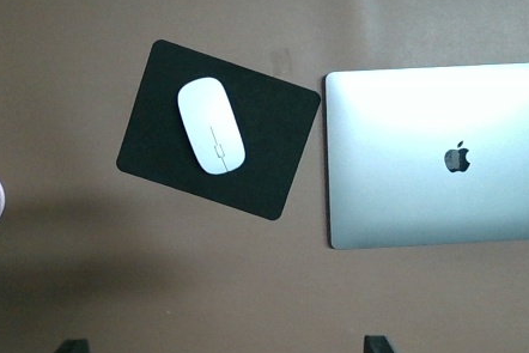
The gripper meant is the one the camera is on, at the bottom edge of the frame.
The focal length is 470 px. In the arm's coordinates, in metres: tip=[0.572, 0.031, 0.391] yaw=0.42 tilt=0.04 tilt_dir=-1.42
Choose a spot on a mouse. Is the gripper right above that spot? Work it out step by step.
Mouse: at (208, 119)
Spot straight below the gripper: (253, 183)
Error right in the image ≈ -0.048 m
Error up in the image ≈ 0.078 m
Image right, in the arm's axes = (cos(yaw), sin(yaw)) = (cos(0.42), sin(0.42)) = (0.913, 0.408)
Image up, in the arm's axes = (-sin(yaw), cos(yaw)) = (-0.408, 0.913)
Move = error right × image right + error up × image up = -0.048 × (0.913, 0.408) + 0.078 × (-0.408, 0.913) = (-0.076, 0.052) m
Target = tip + move = (0.572, 0.031) + (-0.076, 0.052) = (0.496, 0.083) m
Distance to move = √((-0.076)² + 0.052²) = 0.092 m
Lined up (within 0.02 m)? 0.092 ≥ 0.02, so no
